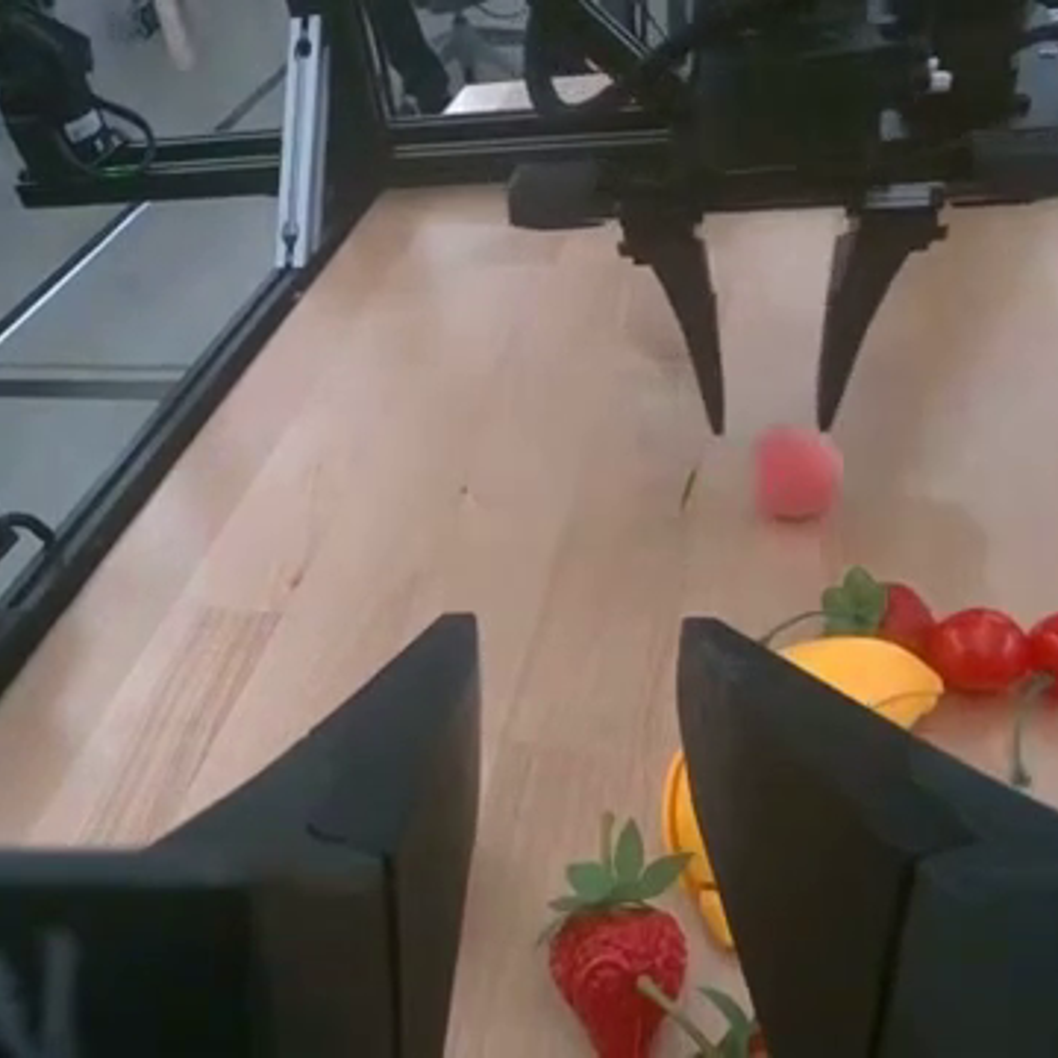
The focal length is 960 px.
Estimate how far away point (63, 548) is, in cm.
39.9
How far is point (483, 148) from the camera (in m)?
0.62
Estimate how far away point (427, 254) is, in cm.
56.7
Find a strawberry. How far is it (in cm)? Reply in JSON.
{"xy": [618, 941], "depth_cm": 21.8}
